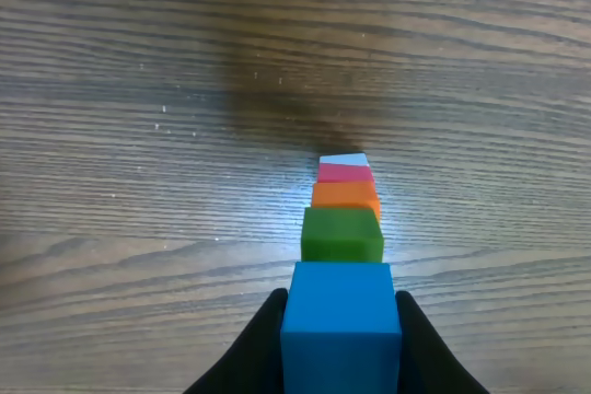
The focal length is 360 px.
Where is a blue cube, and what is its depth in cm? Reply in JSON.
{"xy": [342, 328], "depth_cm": 7.6}
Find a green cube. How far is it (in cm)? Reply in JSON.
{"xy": [342, 231], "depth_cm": 11.4}
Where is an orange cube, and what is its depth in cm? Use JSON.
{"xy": [342, 195], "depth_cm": 14.2}
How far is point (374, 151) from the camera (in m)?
0.207
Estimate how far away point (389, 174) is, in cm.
21.1
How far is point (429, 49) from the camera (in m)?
0.189
